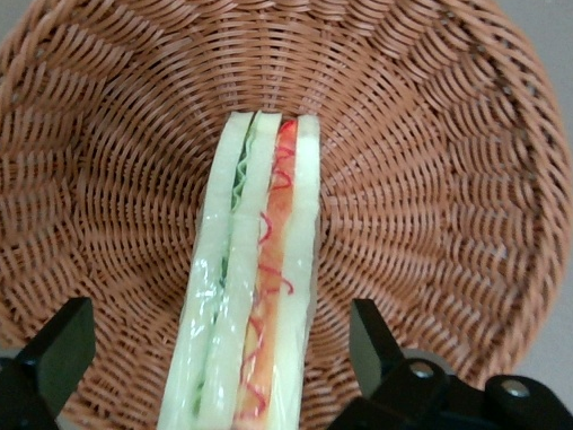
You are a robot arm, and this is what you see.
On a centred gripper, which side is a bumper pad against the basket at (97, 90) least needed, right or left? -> right
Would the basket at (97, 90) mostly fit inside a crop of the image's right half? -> no
